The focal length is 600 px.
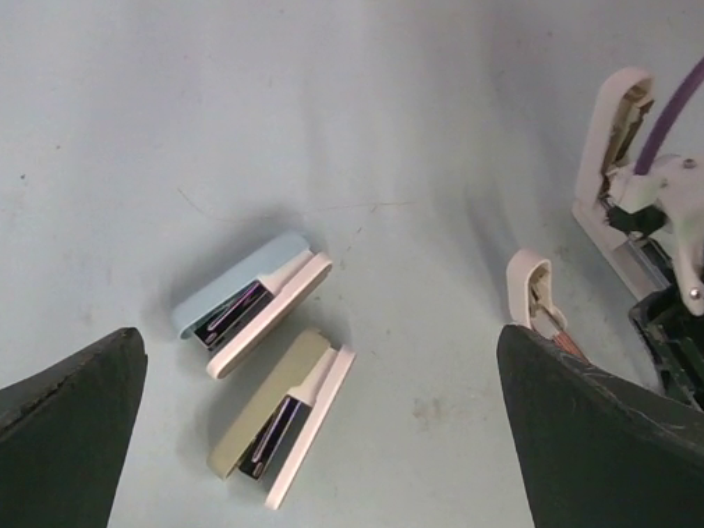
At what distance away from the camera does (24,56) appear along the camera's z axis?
17.27 inches

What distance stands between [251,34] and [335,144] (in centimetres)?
11.4

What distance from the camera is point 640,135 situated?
1.508 ft

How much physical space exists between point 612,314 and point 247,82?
310 mm

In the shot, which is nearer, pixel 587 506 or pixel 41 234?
pixel 587 506

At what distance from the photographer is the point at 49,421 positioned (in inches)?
3.77

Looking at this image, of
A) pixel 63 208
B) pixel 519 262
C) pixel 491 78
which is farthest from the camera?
pixel 491 78

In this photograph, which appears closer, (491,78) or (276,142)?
(276,142)

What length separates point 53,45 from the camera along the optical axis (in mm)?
443

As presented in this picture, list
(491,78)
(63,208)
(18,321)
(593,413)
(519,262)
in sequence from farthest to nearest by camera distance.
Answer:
(491,78) > (63,208) > (18,321) > (519,262) > (593,413)

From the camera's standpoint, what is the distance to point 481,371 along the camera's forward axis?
0.396m

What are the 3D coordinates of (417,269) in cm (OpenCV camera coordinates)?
(4.5, 0.4, 41.4)

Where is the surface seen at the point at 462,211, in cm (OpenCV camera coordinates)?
(7.8, -3.8, 43.0)

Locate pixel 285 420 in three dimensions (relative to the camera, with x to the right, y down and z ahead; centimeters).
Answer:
(-4.0, 9.2, 35.2)

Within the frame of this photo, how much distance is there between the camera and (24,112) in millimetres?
425

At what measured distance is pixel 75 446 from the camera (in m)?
0.106

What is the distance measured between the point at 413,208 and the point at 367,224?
35 mm

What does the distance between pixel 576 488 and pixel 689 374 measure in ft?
0.781

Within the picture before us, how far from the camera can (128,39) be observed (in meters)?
0.450

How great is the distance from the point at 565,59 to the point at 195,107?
11.42 inches

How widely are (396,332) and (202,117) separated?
0.209 m

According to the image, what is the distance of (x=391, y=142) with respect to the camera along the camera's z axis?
1.449ft

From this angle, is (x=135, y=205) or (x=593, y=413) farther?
(x=135, y=205)
